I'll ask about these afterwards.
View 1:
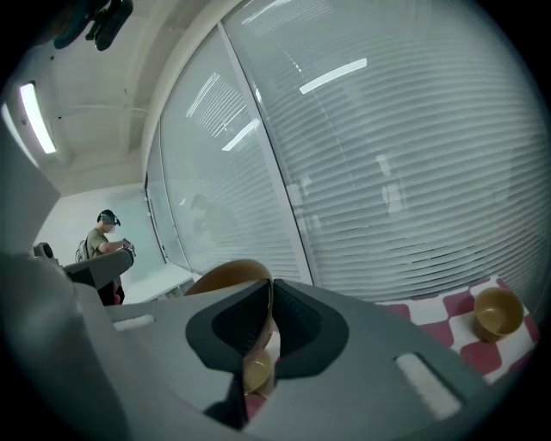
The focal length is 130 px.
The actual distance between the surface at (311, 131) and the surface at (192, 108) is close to 70 centimeters.
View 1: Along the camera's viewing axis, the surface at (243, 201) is 43 centimeters out.
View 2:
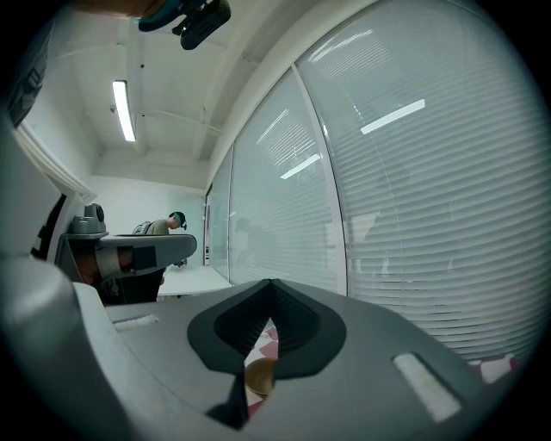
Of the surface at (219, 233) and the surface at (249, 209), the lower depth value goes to the surface at (249, 209).
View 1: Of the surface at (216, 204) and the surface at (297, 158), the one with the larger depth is the surface at (216, 204).
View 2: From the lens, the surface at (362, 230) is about 33 centimeters away.
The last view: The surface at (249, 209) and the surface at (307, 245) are 53 centimeters apart.
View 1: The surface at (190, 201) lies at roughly 66 centimeters from the camera.
